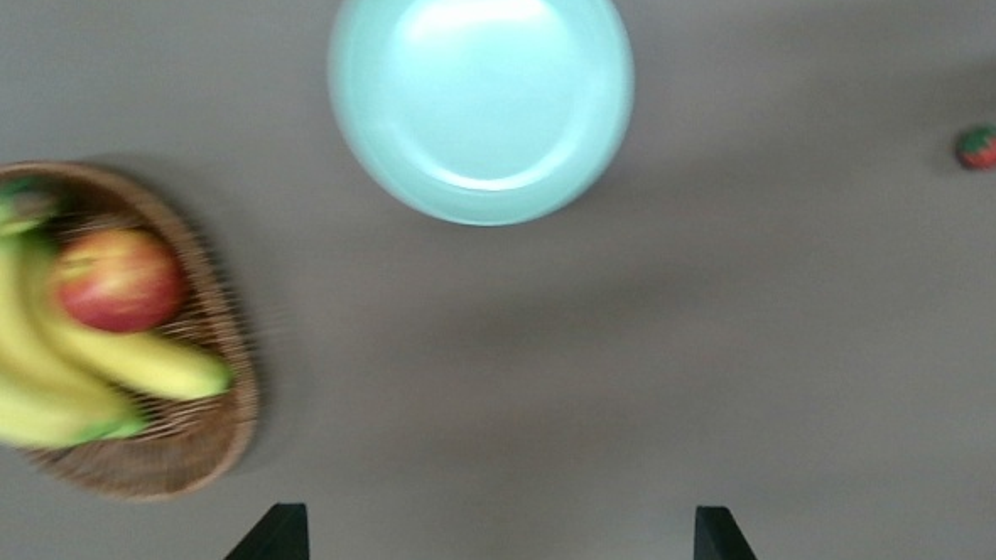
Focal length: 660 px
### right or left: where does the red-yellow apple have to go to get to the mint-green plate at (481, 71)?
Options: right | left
right

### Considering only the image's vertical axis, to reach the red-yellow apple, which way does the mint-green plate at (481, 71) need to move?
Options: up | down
down

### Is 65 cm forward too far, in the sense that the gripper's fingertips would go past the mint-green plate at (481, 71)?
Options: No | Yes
Yes

